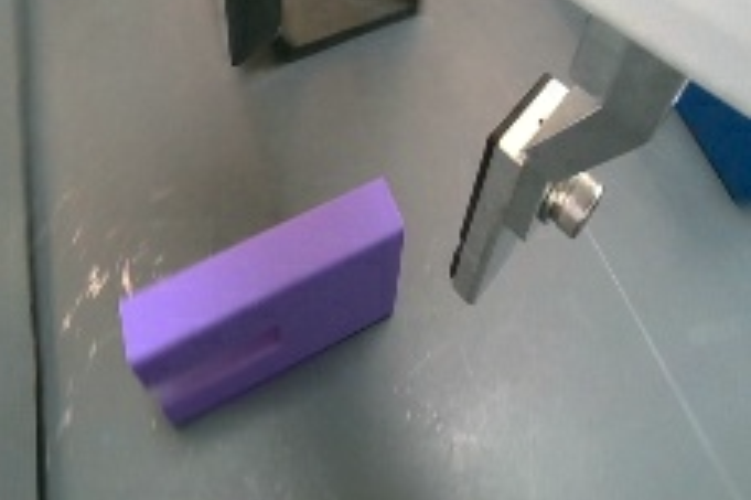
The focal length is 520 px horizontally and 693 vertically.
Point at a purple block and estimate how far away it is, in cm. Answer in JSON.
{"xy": [206, 332], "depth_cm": 17.3}
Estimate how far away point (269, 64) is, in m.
0.292
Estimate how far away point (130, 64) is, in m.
0.296
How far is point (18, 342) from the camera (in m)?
0.215
